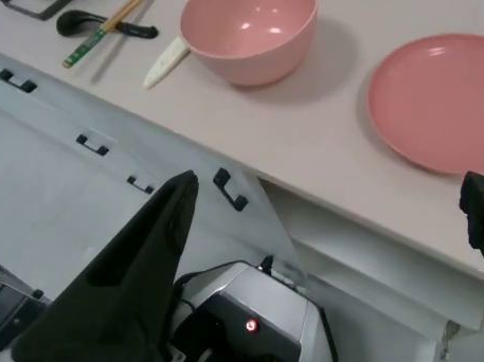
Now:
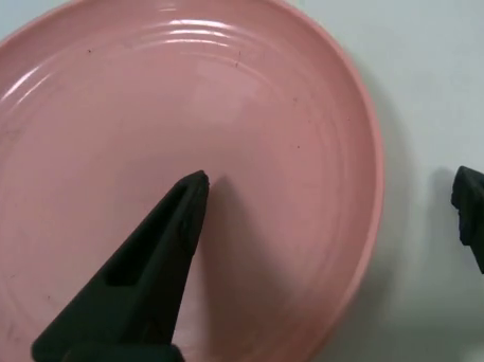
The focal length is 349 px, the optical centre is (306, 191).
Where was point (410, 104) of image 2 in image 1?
out of view
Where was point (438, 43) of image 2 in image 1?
out of view
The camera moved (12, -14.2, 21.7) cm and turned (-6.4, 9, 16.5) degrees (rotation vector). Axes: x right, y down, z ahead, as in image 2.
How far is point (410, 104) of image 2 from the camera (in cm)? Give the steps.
Match in image 1: out of view, so can't triangulate
Depth by eye ≈ 12.4 cm
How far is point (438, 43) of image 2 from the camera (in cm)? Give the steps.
Match in image 1: out of view, so can't triangulate
Depth by eye ≈ 13.0 cm
